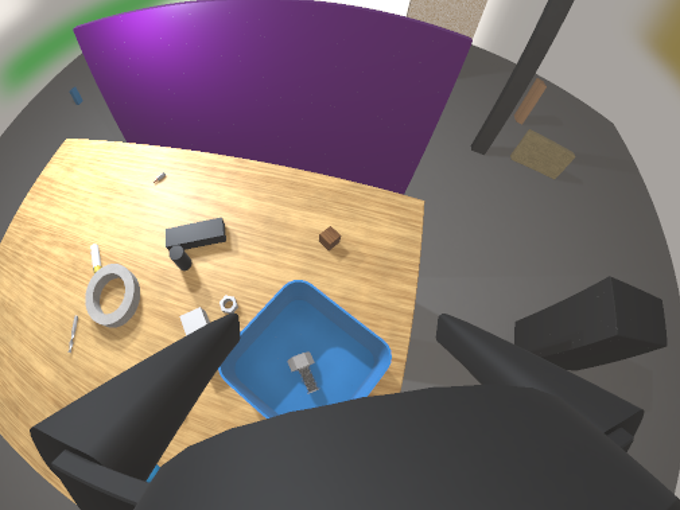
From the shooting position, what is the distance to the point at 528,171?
2.119 metres

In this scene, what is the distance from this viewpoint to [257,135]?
78.0 centimetres

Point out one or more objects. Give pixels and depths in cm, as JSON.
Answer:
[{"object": "cylinder", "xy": [181, 257], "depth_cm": 42.3}, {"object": "nut", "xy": [225, 300], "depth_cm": 44.0}, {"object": "bin", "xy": [295, 337], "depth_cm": 43.6}, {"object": "block", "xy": [329, 238], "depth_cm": 49.0}, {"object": "bolt", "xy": [302, 368], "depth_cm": 39.4}]

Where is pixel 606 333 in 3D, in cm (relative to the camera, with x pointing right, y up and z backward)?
(107.4, -30.9, -81.4)

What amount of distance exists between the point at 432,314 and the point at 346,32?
134.6 centimetres

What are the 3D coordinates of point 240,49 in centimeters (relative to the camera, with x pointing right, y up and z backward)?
(-21.9, 47.0, -53.0)

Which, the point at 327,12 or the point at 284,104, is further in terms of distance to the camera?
the point at 284,104

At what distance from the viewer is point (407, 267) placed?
1.687 feet

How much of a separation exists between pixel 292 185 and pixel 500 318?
1.490 metres

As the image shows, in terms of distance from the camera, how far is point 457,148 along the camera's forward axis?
2.077 meters

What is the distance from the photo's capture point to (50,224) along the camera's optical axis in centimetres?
45.3

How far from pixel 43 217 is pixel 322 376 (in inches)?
29.60

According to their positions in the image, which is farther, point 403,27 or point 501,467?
point 403,27

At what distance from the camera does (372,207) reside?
0.559 metres

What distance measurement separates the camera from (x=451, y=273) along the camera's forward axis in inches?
63.01

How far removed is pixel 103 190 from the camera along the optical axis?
0.507m

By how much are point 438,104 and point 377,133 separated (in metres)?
0.178

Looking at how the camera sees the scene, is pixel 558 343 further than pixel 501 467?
Yes
